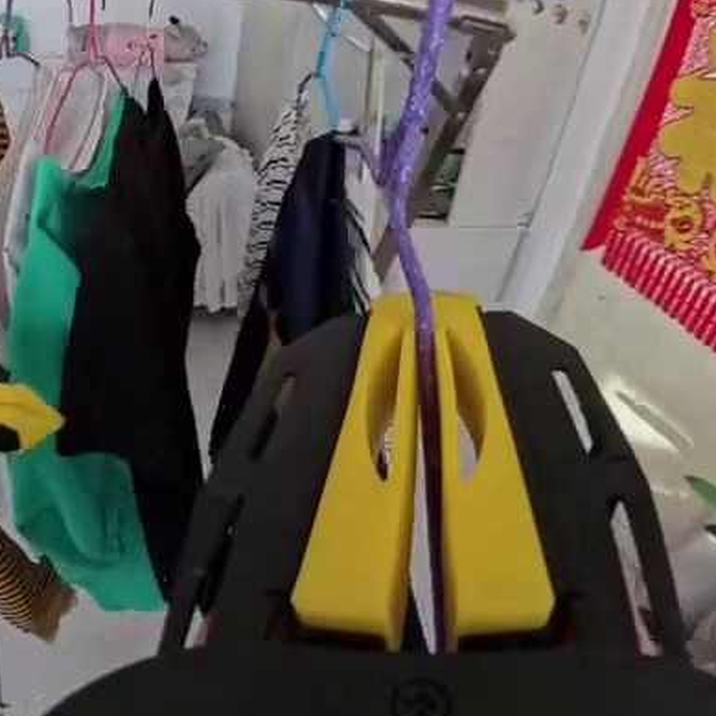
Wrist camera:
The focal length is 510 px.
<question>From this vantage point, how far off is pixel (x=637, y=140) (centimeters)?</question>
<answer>Roughly 121.3 cm.</answer>
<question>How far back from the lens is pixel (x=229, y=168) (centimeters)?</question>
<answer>Roughly 176.6 cm.</answer>
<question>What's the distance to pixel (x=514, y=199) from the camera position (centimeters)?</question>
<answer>Roughly 140.6 cm.</answer>
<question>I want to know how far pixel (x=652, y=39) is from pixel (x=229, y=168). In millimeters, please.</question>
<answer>Roughly 1453 mm.</answer>
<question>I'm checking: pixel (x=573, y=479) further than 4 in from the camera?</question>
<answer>No.</answer>
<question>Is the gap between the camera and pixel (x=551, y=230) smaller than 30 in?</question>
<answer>No.</answer>
